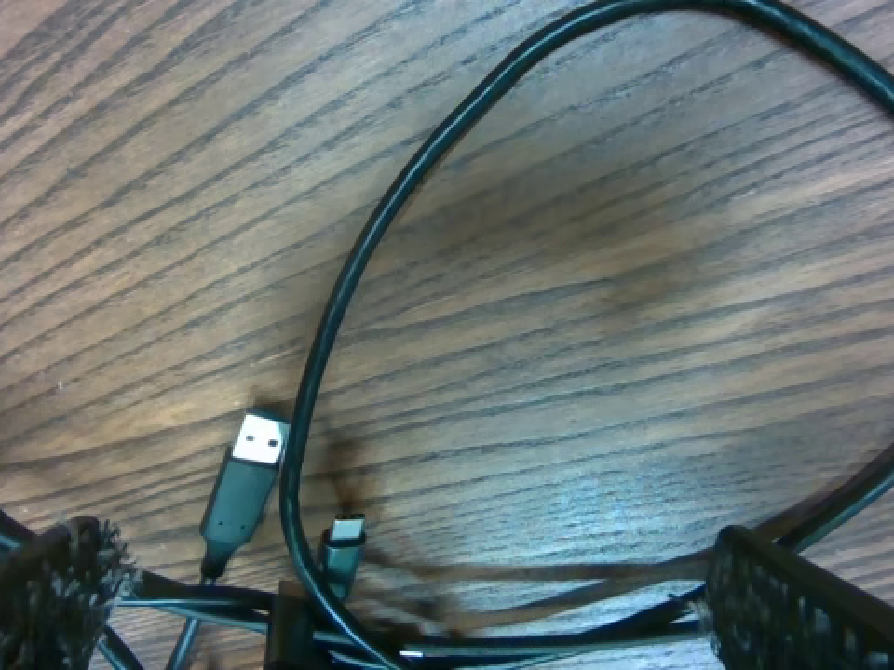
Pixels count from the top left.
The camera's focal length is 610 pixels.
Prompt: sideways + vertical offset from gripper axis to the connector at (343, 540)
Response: left: 0.020 m, then down: 0.045 m

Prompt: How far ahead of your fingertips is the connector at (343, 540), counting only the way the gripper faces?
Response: 0.050 m

